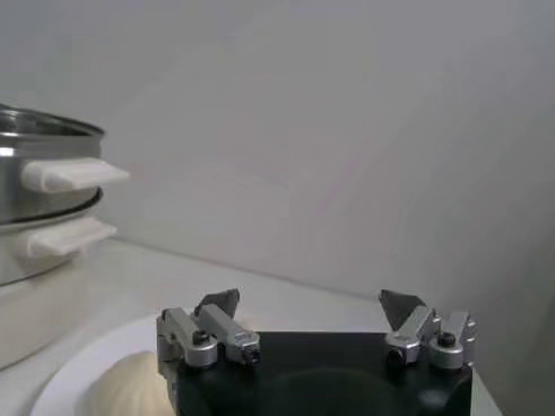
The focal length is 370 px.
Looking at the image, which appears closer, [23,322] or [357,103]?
[23,322]

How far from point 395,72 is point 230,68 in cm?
26.4

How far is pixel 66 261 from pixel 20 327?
0.069 metres

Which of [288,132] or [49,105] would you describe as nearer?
[288,132]

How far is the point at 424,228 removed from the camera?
0.604 metres

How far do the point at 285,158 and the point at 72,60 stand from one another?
15.87 inches

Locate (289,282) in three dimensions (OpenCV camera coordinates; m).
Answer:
(0.023, 0.132, 0.662)

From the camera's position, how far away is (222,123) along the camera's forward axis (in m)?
0.627

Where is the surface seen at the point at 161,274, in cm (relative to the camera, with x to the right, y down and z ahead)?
(-18.4, 10.5, 59.3)

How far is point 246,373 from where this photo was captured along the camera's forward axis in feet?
0.451

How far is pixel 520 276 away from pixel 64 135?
0.717 m

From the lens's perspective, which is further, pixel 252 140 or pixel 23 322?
pixel 252 140

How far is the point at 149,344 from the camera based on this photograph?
400 millimetres

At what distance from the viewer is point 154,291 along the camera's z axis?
1.770ft

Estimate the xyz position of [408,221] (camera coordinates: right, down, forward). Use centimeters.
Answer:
(21.8, 2.2, 60.6)

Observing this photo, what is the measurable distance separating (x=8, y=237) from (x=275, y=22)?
0.475 metres

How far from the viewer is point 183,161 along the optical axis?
65.0cm

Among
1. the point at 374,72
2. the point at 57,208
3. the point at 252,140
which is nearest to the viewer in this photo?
the point at 57,208

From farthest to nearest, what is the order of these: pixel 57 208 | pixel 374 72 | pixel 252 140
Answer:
pixel 252 140 > pixel 374 72 > pixel 57 208

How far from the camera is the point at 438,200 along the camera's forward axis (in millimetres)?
591

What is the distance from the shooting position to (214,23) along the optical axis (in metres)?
0.602

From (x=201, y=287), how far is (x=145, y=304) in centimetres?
9.7

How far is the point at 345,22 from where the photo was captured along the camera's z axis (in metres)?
0.562
